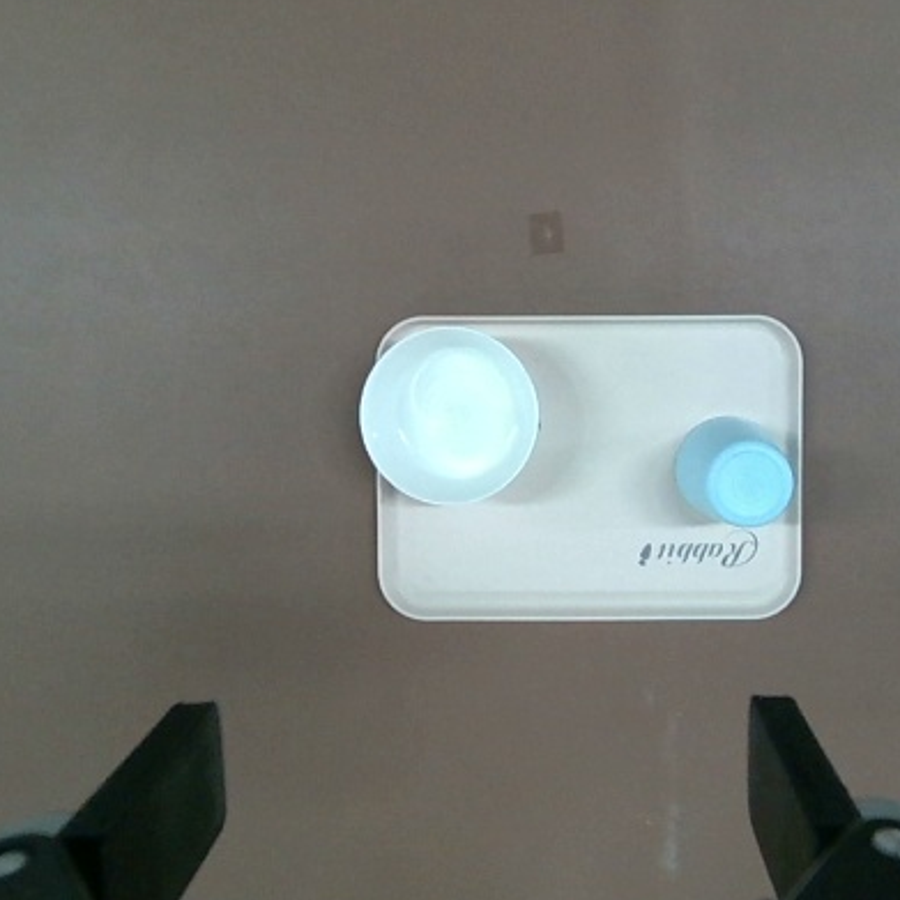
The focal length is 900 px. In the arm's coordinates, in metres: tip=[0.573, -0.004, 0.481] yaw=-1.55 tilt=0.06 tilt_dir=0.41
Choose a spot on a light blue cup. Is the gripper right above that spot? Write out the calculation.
Light blue cup: pixel (735, 470)
Where the gripper would land: (547, 439)
Error right in the picture ≈ 0.120 m
Error up in the picture ≈ -0.013 m
Picture right, in the arm's axes = (cos(yaw), sin(yaw)) = (cos(-1.55), sin(-1.55)) = (0.021, -1.000)
Picture up, in the arm's axes = (-sin(yaw), cos(yaw)) = (1.000, 0.021)
Move = error right × picture right + error up × picture up = 0.120 × (0.021, -1.000) + (-0.013) × (1.000, 0.021) = (-0.010, -0.120) m
Goal = tip + move = (0.573, -0.004) + (-0.010, -0.120) = (0.563, -0.124) m
Distance to move = √((-0.010)² + (-0.120)²) = 0.120 m
Lined up (within 0.02 m)? 0.120 ≥ 0.02, so no
